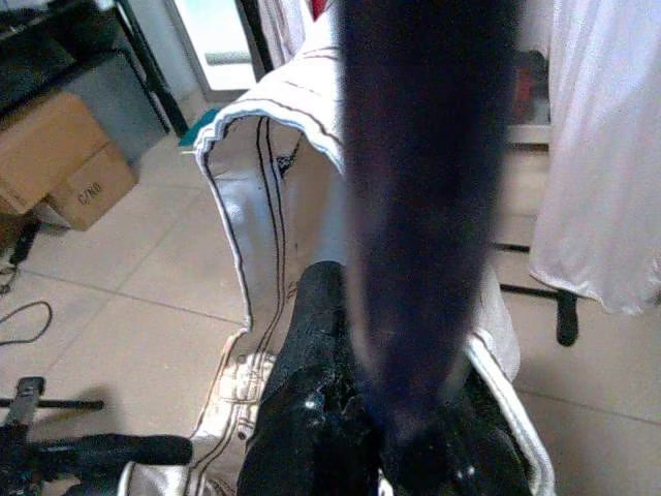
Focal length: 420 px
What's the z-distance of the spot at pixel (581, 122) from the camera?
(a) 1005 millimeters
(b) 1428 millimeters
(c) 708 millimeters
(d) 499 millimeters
(c) 708 millimeters
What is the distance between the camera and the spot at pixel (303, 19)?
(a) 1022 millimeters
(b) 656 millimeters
(b) 656 millimeters
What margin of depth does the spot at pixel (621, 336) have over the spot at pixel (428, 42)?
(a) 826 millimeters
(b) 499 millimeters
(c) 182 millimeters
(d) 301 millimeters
(a) 826 millimeters
